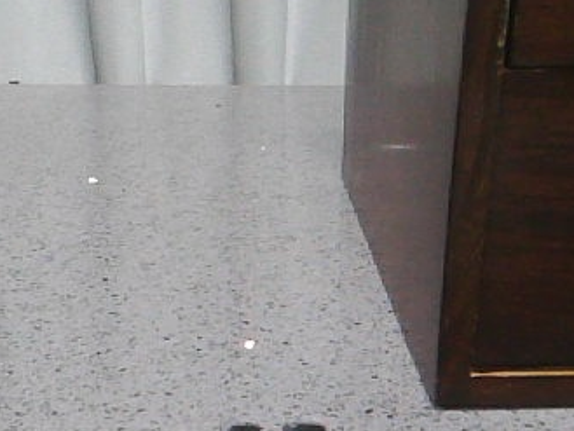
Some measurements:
From the camera, how far is the spot at (306, 201)? [mm] -> 493
Between the spot at (7, 381) and the spot at (89, 306), what's the distance? [mm] -> 61
Check which of the spot at (571, 18) and the spot at (89, 306) is farther from the camera. -> spot at (89, 306)
Based on this photo, what's the distance between the spot at (306, 201) and the spot at (103, 323)? [mm] -> 173
What's the camera's distance to the spot at (103, 323)? [mm] -> 353
600 mm: is the spot at (7, 381) farther than that from the camera? Write 1 for yes and 0 for no. -> 0
